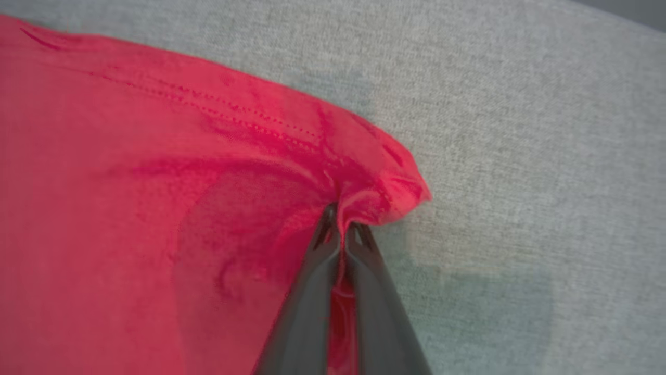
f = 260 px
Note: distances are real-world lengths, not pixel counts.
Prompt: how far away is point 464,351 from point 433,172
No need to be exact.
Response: 3 inches

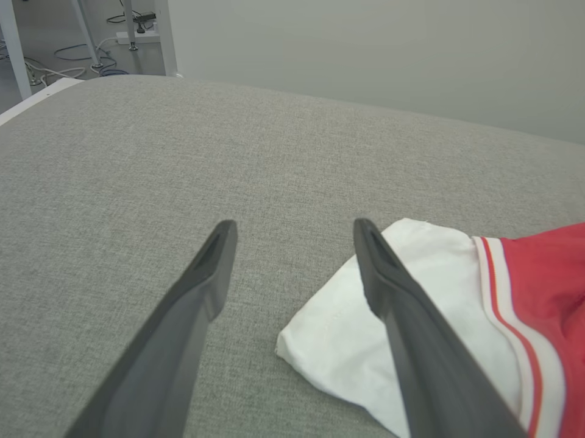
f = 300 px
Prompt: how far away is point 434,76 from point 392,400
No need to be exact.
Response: 22 inches

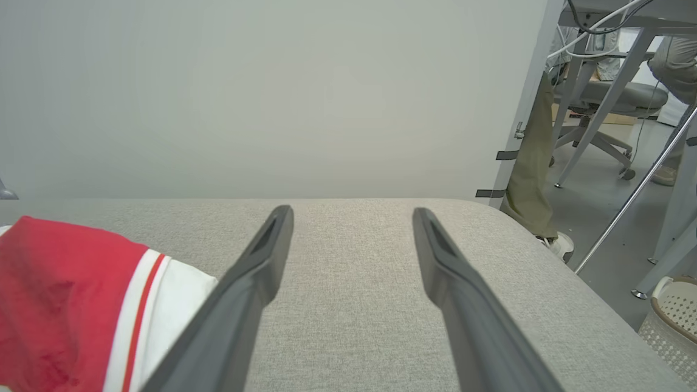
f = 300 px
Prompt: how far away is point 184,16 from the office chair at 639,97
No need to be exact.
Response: 76 inches

